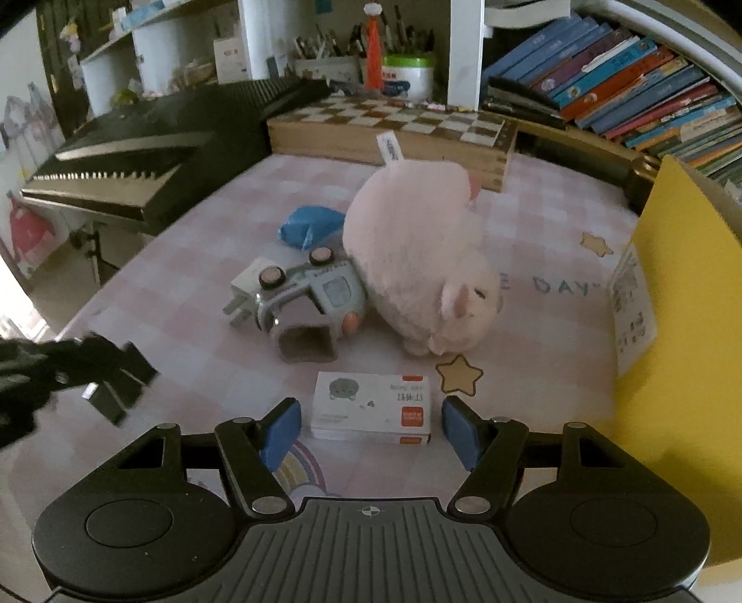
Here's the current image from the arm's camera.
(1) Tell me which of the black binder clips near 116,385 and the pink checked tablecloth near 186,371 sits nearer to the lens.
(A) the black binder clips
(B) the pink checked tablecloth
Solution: A
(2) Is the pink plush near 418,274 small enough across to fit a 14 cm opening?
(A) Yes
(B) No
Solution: A
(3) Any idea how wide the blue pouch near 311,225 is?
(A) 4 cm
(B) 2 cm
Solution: A
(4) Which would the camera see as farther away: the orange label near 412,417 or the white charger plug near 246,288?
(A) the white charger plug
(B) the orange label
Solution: A
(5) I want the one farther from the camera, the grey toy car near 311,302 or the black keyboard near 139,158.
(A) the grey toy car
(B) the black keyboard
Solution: B
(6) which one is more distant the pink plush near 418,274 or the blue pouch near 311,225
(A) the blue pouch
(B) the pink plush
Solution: A
